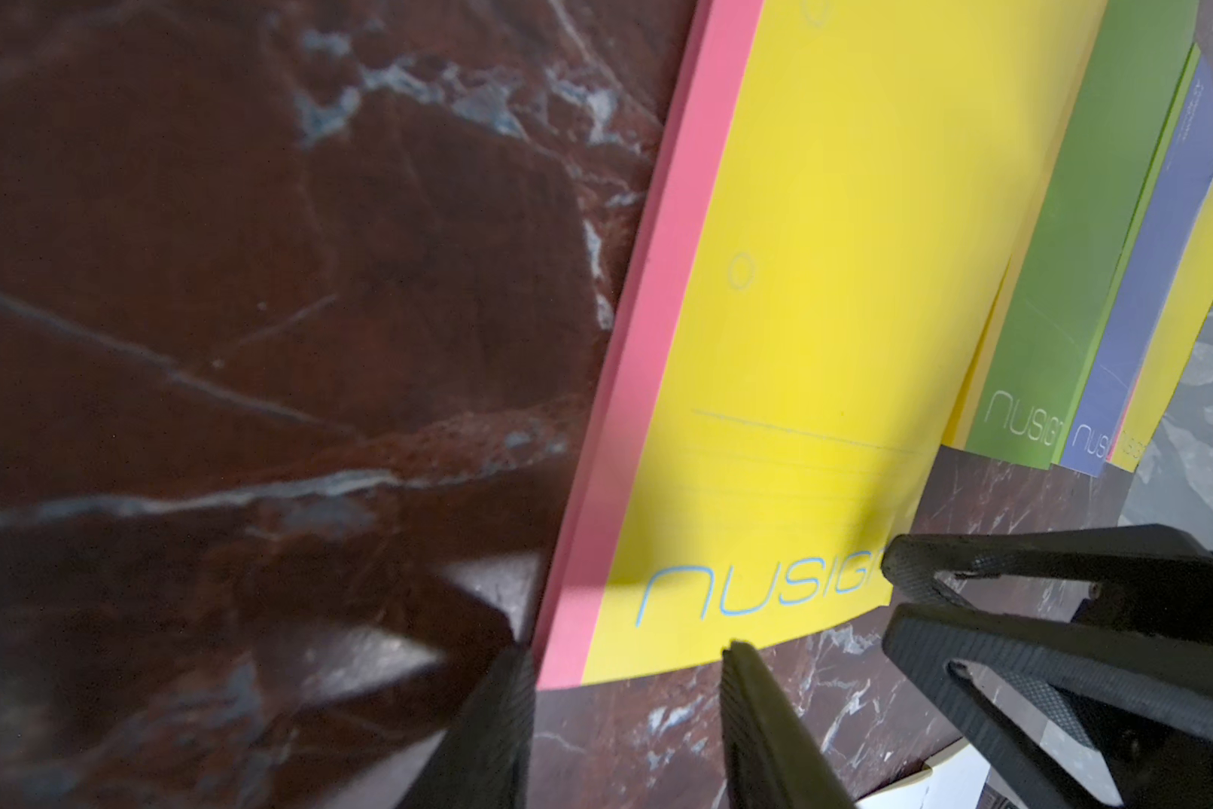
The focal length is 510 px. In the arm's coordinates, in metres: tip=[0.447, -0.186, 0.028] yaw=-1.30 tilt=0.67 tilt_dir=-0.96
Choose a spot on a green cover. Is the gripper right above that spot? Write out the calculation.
Green cover: pixel (1054, 324)
Going straight down, the gripper lands at: (598, 638)
Gap right in the picture ≈ 0.229 m
Gap up in the picture ≈ 0.040 m
Picture right, in the arm's axes = (cos(yaw), sin(yaw)) = (cos(-1.30), sin(-1.30)) = (0.267, -0.964)
Picture up, in the arm's axes = (-sin(yaw), cos(yaw)) = (0.964, 0.267)
Move = gap right * picture right + gap up * picture up = 0.229 * (0.267, -0.964) + 0.040 * (0.964, 0.267) = (0.100, -0.210) m
New position = tip + move = (0.447, -0.186) + (0.100, -0.210) = (0.547, -0.396) m
Distance to move = sqrt(0.100^2 + (-0.210)^2) = 0.233 m
Lined up (within 0.02 m)? 0.233 >= 0.02, so no
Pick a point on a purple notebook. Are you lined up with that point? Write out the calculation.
Purple notebook: pixel (1190, 164)
Going straight down, the gripper lands at: (598, 638)
Gap right in the picture ≈ 0.411 m
Gap up in the picture ≈ 0.112 m
Picture right, in the arm's axes = (cos(yaw), sin(yaw)) = (cos(-1.30), sin(-1.30)) = (0.267, -0.964)
Picture up, in the arm's axes = (-sin(yaw), cos(yaw)) = (0.964, 0.267)
Move = gap right * picture right + gap up * picture up = 0.411 * (0.267, -0.964) + 0.112 * (0.964, 0.267) = (0.218, -0.366) m
New position = tip + move = (0.447, -0.186) + (0.218, -0.366) = (0.665, -0.552) m
Distance to move = sqrt(0.218^2 + (-0.366)^2) = 0.426 m
Lined up (within 0.02 m)? 0.426 >= 0.02, so no
